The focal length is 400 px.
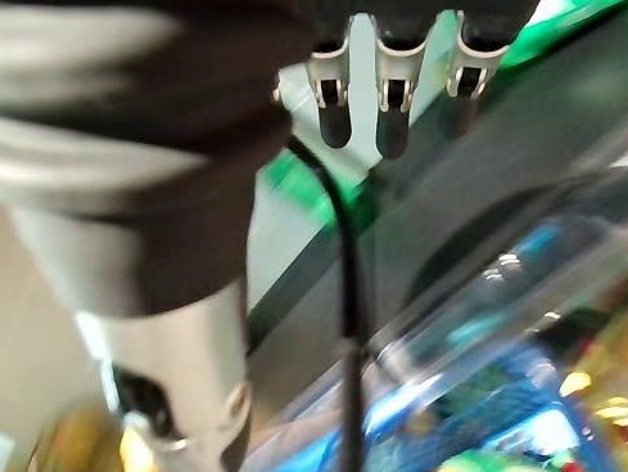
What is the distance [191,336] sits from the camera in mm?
78

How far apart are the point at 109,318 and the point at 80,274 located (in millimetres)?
10

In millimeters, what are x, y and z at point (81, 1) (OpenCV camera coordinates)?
(-23, -23, 42)

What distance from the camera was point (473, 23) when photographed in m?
0.104

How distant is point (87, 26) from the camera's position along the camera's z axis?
0.140ft

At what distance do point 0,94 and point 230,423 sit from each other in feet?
0.268

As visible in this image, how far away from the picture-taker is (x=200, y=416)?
92 millimetres

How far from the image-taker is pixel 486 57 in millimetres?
126

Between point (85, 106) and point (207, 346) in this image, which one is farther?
point (207, 346)

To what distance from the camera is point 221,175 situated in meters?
0.059

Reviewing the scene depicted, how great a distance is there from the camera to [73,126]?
5.0cm

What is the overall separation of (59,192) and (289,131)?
3.5cm

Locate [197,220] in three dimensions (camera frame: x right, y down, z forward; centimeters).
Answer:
(-1.8, -0.2, 6.3)

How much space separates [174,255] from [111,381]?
1.39 inches

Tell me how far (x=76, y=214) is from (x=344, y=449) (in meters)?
0.088

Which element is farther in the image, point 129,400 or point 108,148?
point 129,400

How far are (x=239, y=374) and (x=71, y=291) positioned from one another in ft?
0.142

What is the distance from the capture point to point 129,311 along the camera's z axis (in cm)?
7.0

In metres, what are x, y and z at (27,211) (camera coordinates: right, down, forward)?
(-0.038, -0.003, 0.057)

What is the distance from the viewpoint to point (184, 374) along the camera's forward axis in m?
0.083

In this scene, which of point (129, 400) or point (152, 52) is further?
point (129, 400)
